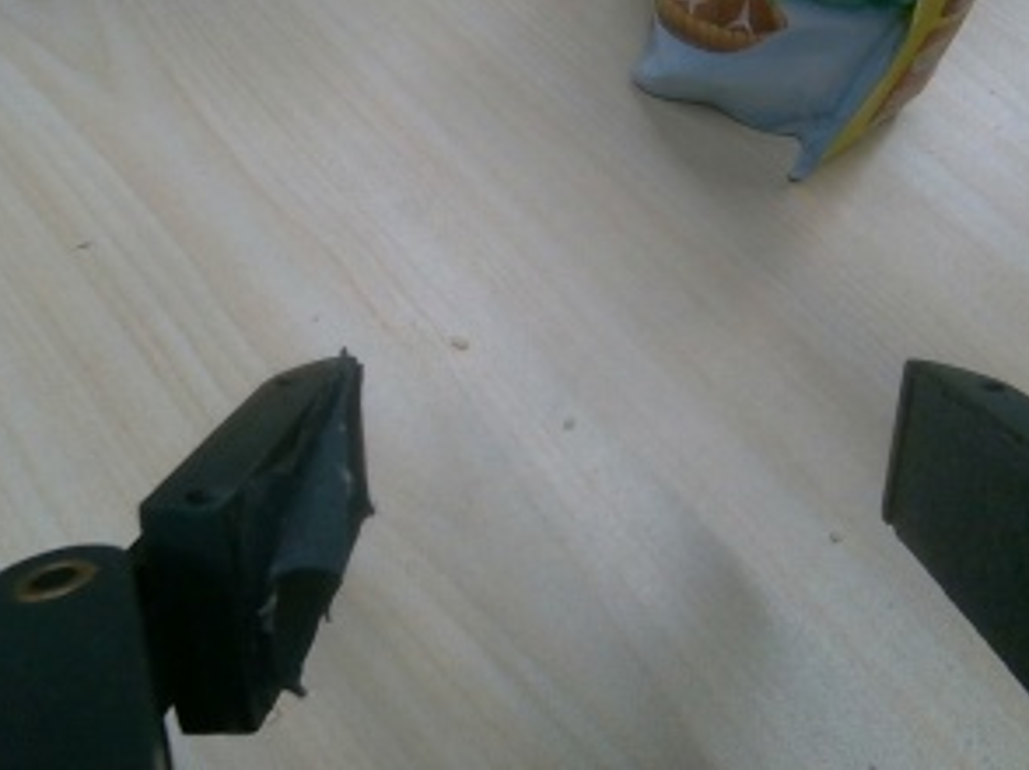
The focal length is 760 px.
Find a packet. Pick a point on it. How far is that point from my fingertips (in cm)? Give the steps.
Where the fingertips would meet: pixel (615, 394), depth ≈ 11.2 cm
Packet: pixel (806, 15), depth ≈ 14.4 cm
Ahead = object depth - fingertip depth = 14.4 - 11.2 = 3.2 cm
Right of the fingertips ≈ 3.9 cm
Down from the fingertips ≈ -7.0 cm
Straight-line distance = sqrt(ahead^2 + right^2 + down^2) = sqrt(3.2^2 + 3.9^2 + (-7.0)^2) = 8.6 cm
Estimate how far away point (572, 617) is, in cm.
12.8
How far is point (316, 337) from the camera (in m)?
0.147
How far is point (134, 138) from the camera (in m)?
0.165
